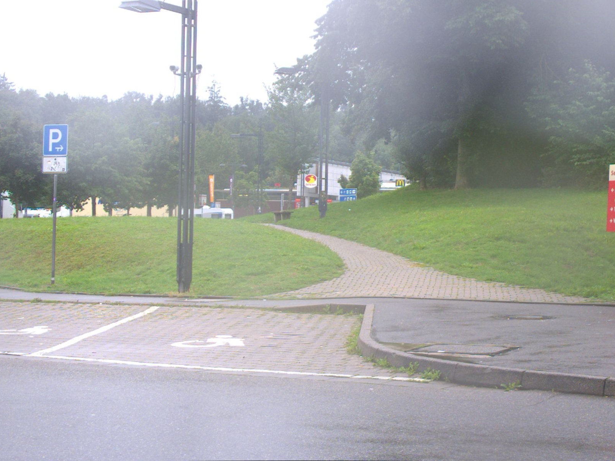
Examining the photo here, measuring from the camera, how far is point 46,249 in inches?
1156

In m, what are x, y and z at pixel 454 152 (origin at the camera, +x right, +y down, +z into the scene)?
(5.73, -3.02, 51.25)

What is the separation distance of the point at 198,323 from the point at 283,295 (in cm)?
414

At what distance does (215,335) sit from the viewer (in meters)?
16.7

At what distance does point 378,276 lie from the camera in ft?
80.7

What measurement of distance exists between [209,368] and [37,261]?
52.9ft

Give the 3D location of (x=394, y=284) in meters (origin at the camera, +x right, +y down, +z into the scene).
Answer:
(1.53, 0.94, 23.07)

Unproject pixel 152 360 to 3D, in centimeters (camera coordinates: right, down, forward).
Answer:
(-169, 141, 1433)

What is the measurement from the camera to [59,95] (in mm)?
25204

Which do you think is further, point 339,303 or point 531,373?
point 339,303

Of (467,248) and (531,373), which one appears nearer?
(531,373)

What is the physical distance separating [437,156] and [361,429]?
134 ft

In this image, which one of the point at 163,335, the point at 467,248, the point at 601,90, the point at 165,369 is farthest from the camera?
the point at 601,90

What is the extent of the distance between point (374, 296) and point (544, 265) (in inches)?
259

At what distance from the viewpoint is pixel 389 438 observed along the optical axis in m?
8.97

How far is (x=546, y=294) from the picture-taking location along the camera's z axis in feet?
68.1

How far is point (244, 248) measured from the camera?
27153 millimetres

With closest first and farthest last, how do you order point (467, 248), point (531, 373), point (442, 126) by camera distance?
point (531, 373)
point (467, 248)
point (442, 126)

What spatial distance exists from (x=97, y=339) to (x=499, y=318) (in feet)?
16.9

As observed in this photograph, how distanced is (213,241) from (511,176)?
81.9 feet

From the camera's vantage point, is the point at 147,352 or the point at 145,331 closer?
the point at 147,352

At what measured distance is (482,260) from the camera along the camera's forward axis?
87.9 ft

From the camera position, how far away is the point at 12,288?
2495 centimetres
